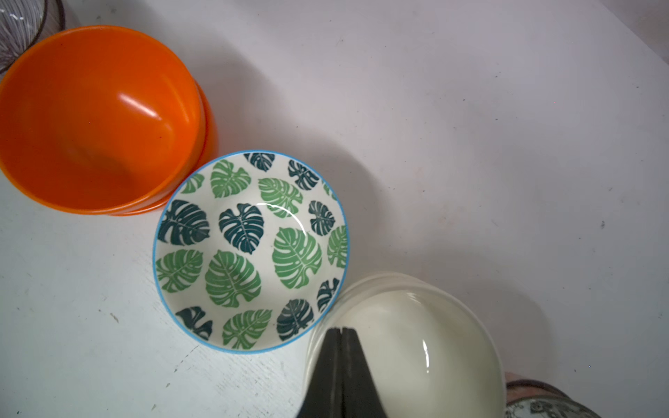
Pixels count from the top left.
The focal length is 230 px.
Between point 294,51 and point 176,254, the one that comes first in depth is point 176,254.
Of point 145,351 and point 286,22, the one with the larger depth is point 286,22.
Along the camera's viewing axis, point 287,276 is 18.8 cm out.
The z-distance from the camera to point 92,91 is 17.1 cm.
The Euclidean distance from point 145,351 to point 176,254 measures 10.8 cm.
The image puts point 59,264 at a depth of 19.8 cm.
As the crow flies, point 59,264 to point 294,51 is 27.3 cm.
